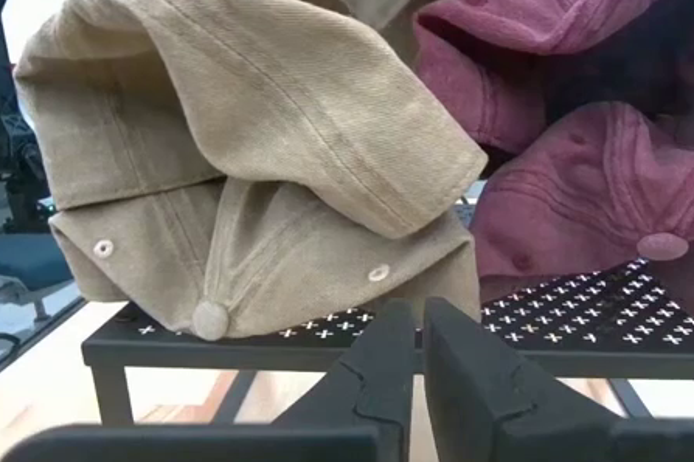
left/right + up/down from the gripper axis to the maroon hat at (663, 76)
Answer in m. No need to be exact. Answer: Move 0.14 m to the right and 0.04 m up.
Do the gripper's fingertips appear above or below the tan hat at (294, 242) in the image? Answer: In the image, the gripper's fingertips are below the tan hat at (294, 242).
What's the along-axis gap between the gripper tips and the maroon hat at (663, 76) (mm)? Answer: The maroon hat at (663, 76): 177 mm.
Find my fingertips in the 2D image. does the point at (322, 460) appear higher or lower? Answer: In the 2D image, the point at (322, 460) appears lower than the fingertips.
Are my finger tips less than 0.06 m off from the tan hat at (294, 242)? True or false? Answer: false
